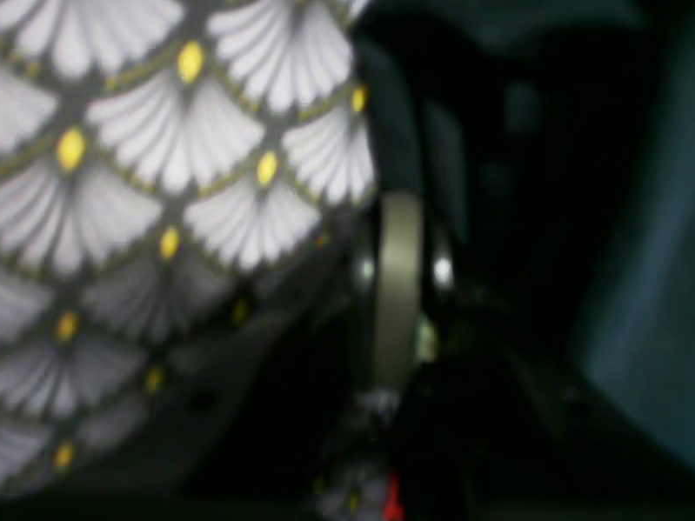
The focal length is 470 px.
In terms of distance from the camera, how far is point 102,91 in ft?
0.305

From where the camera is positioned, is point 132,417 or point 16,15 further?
point 132,417

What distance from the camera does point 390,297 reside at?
99 mm

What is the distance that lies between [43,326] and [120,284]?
0.058 feet

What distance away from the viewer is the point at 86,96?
0.092 m

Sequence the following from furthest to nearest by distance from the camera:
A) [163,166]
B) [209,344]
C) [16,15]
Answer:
[209,344] → [163,166] → [16,15]

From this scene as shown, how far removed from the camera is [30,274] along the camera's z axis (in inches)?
4.06

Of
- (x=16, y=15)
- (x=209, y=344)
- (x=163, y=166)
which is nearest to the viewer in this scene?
(x=16, y=15)

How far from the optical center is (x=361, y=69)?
10.9cm

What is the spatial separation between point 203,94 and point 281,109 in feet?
0.054

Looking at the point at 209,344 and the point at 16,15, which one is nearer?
the point at 16,15

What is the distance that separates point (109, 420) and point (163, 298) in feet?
0.120

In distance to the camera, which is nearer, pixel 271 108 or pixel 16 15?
pixel 16 15

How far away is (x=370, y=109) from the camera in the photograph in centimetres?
11.1

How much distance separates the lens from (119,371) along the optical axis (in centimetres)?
12.2

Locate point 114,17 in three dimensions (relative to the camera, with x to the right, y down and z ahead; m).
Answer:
(-0.042, -0.044, 0.088)

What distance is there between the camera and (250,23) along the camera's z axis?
97 millimetres

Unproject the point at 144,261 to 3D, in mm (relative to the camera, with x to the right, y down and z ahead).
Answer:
(-46, 0, 111)

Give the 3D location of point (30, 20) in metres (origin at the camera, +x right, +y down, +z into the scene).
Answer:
(-0.053, -0.041, 0.084)

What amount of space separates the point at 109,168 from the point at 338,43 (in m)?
0.055

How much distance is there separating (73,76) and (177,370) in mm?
73

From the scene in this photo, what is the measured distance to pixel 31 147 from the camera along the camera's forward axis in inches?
3.65

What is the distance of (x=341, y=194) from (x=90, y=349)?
7.0 centimetres
